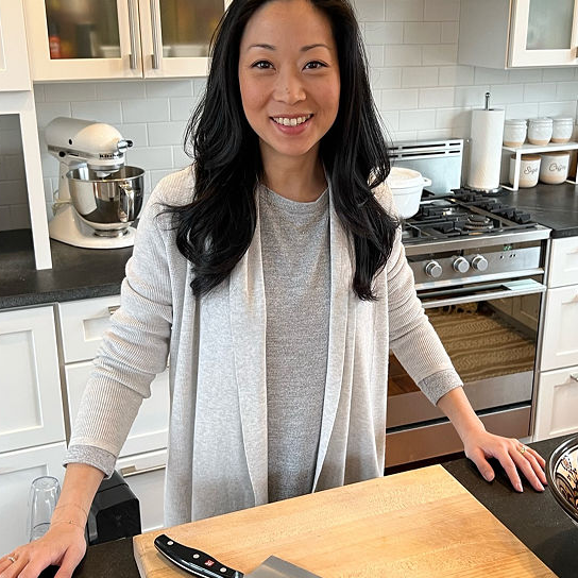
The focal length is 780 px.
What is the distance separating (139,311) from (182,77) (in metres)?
1.42

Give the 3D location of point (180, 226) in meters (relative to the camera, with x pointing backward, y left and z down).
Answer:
(-1.23, 0.17, -0.10)

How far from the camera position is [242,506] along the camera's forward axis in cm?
137

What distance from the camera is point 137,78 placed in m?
2.43

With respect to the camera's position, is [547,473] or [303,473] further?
[303,473]

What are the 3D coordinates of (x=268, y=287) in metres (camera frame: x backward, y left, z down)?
(-1.29, 0.03, 0.00)

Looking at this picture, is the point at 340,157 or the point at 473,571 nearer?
the point at 473,571

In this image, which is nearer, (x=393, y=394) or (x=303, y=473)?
(x=303, y=473)

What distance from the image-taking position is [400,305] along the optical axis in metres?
1.42

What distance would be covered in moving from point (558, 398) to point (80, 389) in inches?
72.7

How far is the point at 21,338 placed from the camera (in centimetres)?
220

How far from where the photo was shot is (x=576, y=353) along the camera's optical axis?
301 cm

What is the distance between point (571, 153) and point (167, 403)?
7.10ft

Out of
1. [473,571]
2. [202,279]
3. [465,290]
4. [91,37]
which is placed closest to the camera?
[473,571]

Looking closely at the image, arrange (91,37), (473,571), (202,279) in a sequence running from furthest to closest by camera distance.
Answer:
(91,37) → (202,279) → (473,571)

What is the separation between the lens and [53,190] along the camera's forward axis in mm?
2784

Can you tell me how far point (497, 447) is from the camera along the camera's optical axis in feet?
4.15

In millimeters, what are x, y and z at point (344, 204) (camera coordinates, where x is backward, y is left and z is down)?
(-1299, -93, -141)

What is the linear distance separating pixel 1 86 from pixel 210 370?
128 centimetres

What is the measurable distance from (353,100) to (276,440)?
1.91 feet

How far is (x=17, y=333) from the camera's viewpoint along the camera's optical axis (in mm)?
2192

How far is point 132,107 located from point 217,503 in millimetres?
1814

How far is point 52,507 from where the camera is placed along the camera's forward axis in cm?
196
